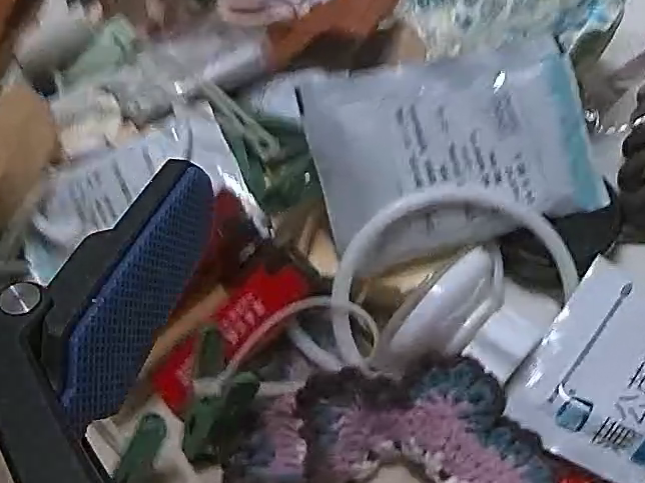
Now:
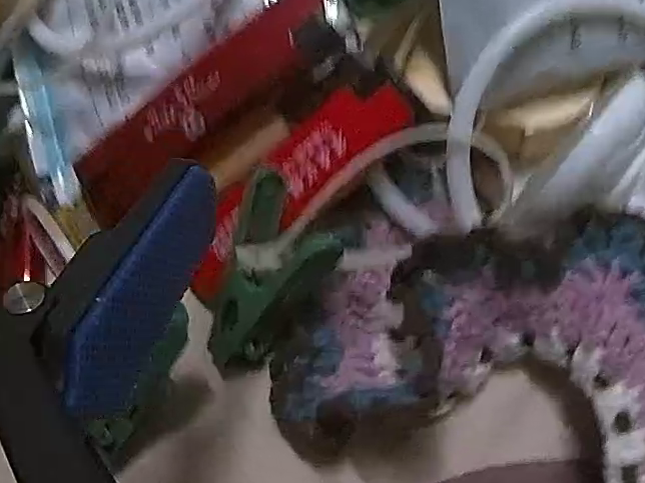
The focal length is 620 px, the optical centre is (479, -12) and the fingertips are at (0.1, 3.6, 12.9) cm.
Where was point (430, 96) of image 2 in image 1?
[325, 269]
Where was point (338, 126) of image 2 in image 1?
[258, 295]
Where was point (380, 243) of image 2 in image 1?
[297, 375]
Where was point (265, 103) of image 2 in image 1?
[210, 274]
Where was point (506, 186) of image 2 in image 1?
[374, 338]
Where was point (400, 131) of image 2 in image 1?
[301, 299]
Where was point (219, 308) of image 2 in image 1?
[186, 420]
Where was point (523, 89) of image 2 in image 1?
[391, 263]
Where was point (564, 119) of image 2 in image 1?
[419, 286]
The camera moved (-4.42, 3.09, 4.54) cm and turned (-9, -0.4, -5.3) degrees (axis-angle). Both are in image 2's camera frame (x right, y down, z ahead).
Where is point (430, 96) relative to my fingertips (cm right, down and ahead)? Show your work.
Match in image 1: (325, 269)
Lens distortion: too large to triangulate
Depth by eye ≈ 15.3 cm
Right of the camera = (x − centre x) × depth / focal length = (430 − 479) × 15.3 / 620 = -1.2 cm
Down from the camera = (y − centre y) × depth / focal length = (96 − (-12)) × 15.3 / 620 = 2.7 cm
From the fingertips = (right, down, depth) − fingertips = (-1.2, 2.7, 15.3) − (0.1, 3.6, 12.9) = (-1.3, -0.9, 2.4) cm
Between the fingers? no
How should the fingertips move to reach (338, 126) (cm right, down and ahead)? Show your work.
Match in image 1: (258, 295)
Lens distortion: too large to triangulate
Depth by eye ≈ 14.0 cm
Right of the camera = (x − centre x) × depth / focal length = (338 − 479) × 14.0 / 620 = -3.2 cm
Down from the camera = (y − centre y) × depth / focal length = (126 − (-12)) × 14.0 / 620 = 3.1 cm
From the fingertips = (right, down, depth) − fingertips = (-3.2, 3.1, 14.0) − (0.1, 3.6, 12.9) = (-3.3, -0.5, 1.1) cm
Between the fingers? maybe
